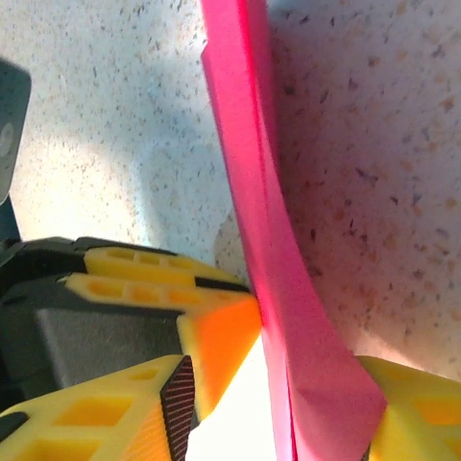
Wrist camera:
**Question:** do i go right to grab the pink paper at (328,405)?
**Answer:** yes

